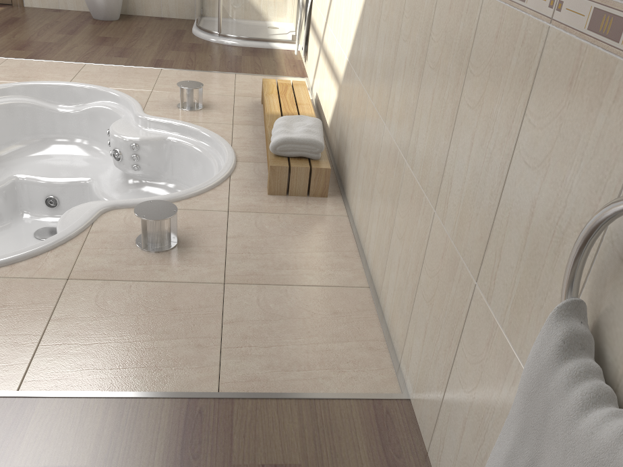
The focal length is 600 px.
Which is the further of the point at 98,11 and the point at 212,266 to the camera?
the point at 98,11

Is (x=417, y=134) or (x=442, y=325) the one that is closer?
(x=442, y=325)

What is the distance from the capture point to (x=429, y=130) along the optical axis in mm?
1524

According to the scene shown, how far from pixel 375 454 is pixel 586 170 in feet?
2.91

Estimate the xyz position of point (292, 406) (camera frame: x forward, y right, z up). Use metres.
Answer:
(1.54, -0.05, -0.44)

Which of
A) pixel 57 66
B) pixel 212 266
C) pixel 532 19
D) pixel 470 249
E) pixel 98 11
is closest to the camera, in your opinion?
pixel 532 19

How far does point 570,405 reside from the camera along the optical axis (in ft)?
2.45

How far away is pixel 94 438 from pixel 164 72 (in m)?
3.06

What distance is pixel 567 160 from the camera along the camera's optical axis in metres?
0.89

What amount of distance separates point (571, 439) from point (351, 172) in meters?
1.86

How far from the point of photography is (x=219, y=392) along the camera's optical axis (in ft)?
5.10

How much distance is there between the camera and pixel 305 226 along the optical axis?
2363mm

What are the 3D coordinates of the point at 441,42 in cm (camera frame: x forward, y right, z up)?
(146, 32, 47)

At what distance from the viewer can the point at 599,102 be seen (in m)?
0.82

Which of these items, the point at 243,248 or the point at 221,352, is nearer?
the point at 221,352

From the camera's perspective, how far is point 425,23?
1.59m

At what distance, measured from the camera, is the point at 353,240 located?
90.5 inches

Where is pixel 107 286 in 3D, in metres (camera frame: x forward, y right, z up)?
(1.90, -0.65, -0.17)

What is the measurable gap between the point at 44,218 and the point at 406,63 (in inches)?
98.3

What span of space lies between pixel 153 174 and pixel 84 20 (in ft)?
8.59

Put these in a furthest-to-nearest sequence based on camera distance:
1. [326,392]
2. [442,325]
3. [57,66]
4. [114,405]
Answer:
[57,66] > [326,392] > [114,405] > [442,325]

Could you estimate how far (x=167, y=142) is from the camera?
124 inches

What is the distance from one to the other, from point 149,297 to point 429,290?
0.89 meters
